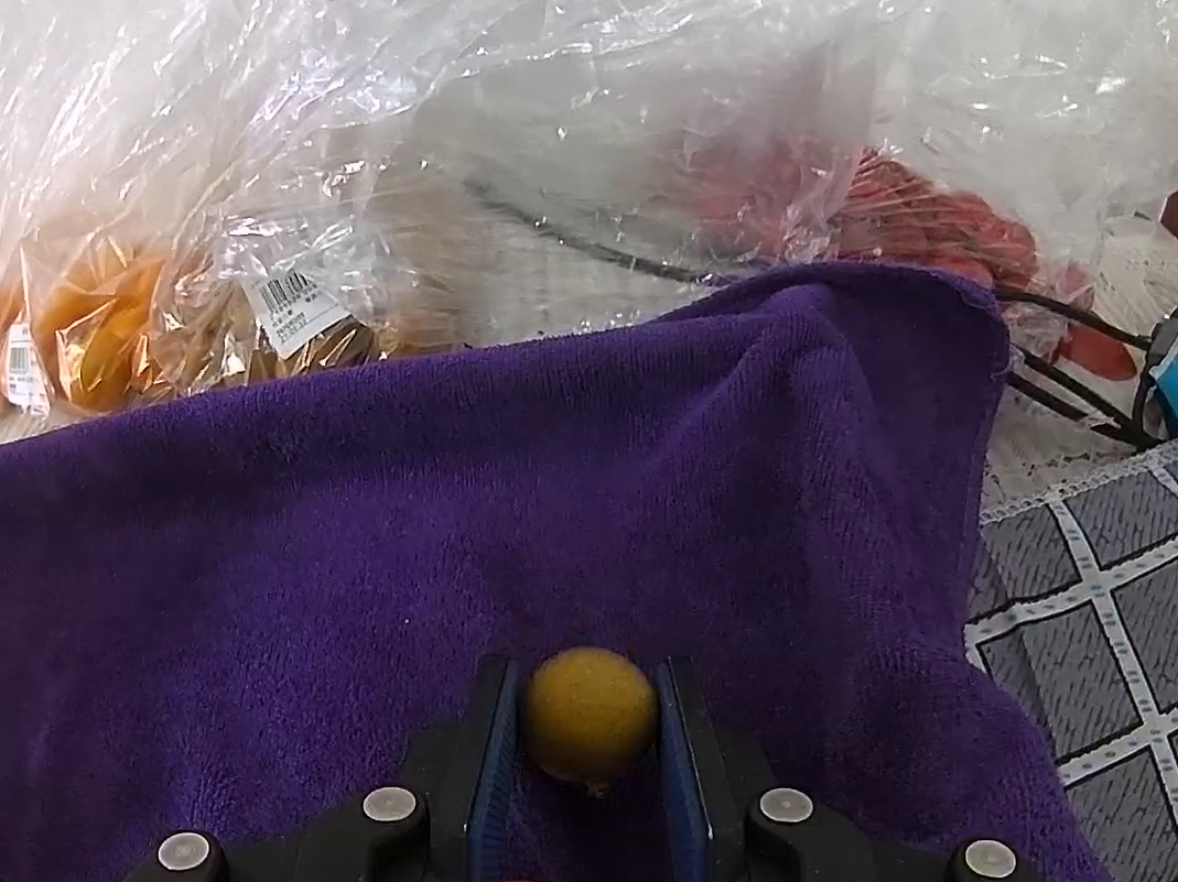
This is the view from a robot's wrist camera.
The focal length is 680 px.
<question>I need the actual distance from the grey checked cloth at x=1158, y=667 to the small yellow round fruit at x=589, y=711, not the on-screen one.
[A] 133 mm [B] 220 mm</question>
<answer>A</answer>
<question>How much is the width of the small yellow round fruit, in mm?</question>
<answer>22 mm</answer>
